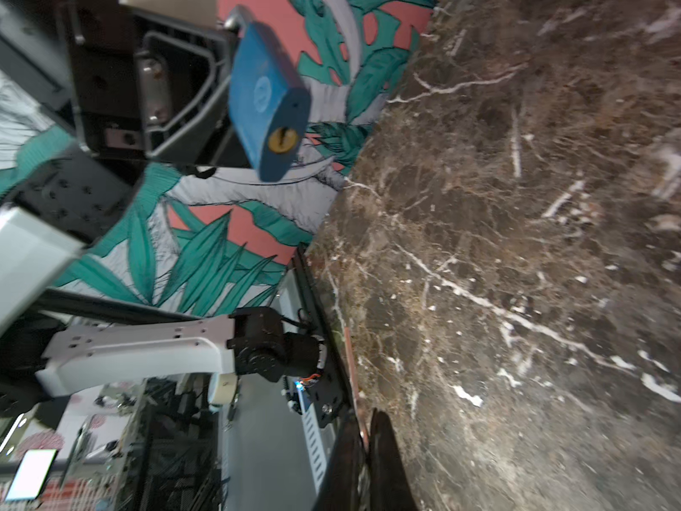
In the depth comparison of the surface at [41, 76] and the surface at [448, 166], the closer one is the surface at [41, 76].
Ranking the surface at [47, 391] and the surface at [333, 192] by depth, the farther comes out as the surface at [333, 192].
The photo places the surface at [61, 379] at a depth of 33.8 centimetres.
